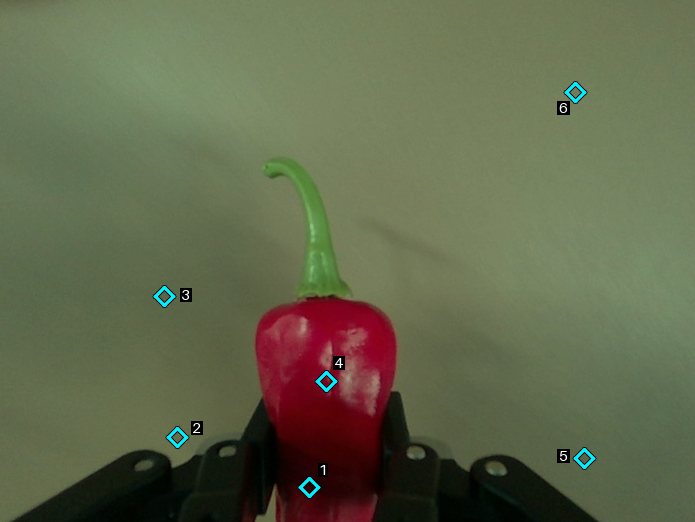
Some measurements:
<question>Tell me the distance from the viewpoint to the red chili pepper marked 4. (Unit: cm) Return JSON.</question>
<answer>{"answer_cm": 11.8}</answer>
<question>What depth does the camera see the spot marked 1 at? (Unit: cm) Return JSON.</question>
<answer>{"answer_cm": 12.3}</answer>
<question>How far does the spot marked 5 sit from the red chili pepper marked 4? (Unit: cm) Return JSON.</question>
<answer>{"answer_cm": 20.3}</answer>
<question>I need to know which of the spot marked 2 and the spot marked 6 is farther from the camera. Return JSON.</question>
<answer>{"answer": "spot marked 2"}</answer>
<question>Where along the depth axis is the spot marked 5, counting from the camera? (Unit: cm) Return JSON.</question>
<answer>{"answer_cm": 24.6}</answer>
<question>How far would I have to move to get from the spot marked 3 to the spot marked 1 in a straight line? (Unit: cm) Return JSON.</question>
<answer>{"answer_cm": 16.9}</answer>
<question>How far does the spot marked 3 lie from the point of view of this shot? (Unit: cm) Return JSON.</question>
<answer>{"answer_cm": 25.9}</answer>
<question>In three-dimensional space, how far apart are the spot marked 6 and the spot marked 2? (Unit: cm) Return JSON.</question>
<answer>{"answer_cm": 29.0}</answer>
